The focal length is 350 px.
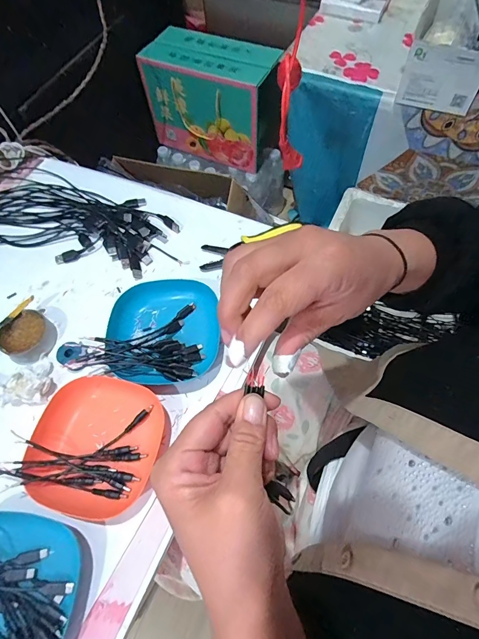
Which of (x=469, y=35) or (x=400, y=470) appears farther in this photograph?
(x=469, y=35)

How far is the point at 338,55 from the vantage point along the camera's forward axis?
2.230 ft

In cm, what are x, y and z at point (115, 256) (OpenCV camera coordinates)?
(-18.2, -9.2, 51.5)

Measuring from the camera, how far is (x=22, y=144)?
2.052 ft

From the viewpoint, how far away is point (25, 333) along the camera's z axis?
0.455 m

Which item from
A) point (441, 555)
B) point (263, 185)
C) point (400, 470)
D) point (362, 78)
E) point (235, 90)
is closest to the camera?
point (441, 555)

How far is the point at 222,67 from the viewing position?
813 mm

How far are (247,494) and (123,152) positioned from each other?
104.5 cm

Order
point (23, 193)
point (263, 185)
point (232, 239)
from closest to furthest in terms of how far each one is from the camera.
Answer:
point (232, 239)
point (23, 193)
point (263, 185)

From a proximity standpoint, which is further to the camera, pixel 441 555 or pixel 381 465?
pixel 381 465

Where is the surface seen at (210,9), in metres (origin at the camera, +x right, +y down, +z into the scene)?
(-0.075, -0.787, 0.894)

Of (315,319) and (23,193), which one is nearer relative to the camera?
(315,319)

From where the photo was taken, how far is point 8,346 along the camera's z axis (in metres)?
0.451

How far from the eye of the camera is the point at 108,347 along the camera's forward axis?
42.6cm

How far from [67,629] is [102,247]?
44.5 cm

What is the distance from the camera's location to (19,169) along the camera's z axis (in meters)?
0.604

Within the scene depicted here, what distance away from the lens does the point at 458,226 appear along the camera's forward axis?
297 mm

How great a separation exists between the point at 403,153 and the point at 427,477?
67.3 centimetres

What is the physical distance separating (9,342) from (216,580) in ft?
1.337

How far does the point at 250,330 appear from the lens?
20.1cm

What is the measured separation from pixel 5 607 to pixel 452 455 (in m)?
0.412

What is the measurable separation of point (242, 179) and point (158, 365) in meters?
0.731

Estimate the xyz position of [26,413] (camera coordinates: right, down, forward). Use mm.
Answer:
(-258, 114, 427)
